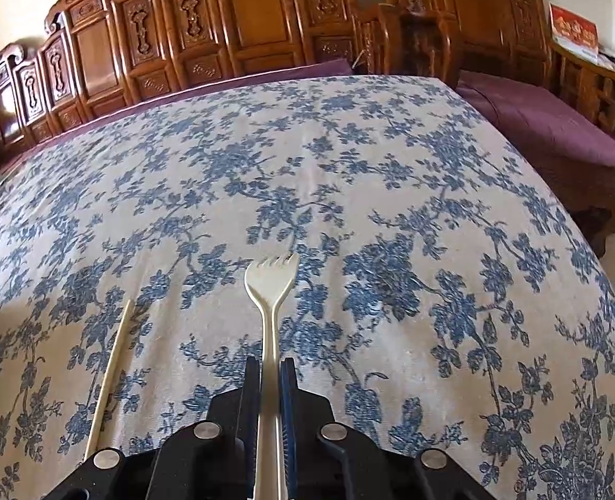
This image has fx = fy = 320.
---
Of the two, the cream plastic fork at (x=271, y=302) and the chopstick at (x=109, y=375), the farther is the chopstick.
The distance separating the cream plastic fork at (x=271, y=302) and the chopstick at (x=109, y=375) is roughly 0.116 m.
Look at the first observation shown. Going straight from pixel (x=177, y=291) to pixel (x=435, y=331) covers 0.160 m.
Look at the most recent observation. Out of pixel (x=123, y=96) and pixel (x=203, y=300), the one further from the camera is pixel (x=123, y=96).
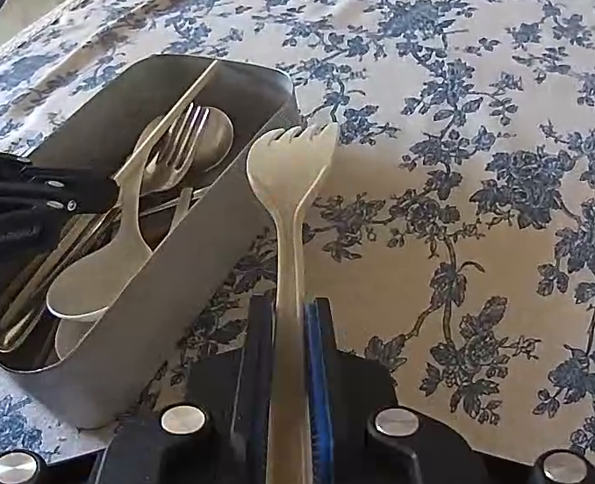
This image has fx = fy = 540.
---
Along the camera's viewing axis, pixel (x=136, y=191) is 0.275 m out.
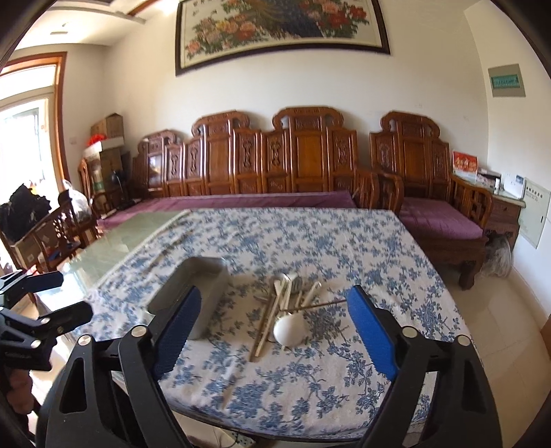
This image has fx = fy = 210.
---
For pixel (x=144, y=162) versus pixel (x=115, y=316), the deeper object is pixel (x=144, y=162).
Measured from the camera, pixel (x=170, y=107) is 1.522 m away.
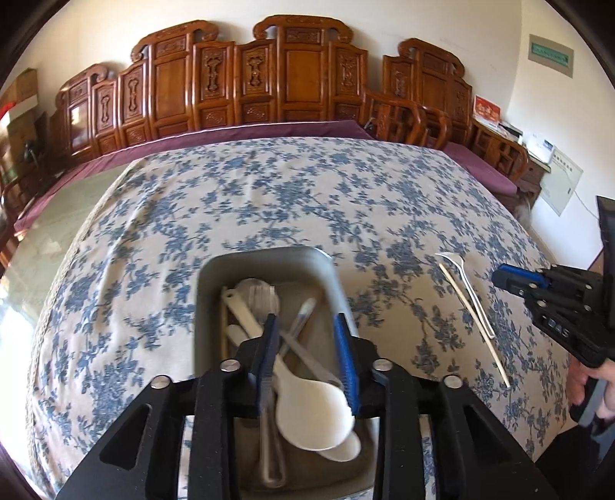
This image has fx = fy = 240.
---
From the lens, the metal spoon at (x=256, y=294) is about 0.219 m away.
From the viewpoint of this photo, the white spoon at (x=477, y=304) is 0.246 m away.
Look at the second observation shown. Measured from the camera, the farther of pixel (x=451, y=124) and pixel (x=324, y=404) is pixel (x=451, y=124).
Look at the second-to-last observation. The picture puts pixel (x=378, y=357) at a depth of 0.071 m.
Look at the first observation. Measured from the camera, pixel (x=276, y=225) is 0.233 m away.
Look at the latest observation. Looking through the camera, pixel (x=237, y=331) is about 0.198 m away.
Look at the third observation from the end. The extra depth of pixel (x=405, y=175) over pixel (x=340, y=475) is 0.218 m.
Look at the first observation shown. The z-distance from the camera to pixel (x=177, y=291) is 0.197 m.
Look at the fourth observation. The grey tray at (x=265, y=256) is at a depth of 0.220 m.
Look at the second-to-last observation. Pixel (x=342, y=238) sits 0.647 m from the camera.
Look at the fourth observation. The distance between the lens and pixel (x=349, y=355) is 0.090 m.
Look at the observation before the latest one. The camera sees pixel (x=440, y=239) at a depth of 0.821 m.
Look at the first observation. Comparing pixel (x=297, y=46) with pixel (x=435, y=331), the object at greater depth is pixel (x=297, y=46).
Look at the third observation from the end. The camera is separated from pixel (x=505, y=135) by 0.302 m.
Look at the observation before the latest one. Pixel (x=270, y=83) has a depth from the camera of 1.322 m.
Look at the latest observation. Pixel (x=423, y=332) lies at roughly 0.221 m from the camera.
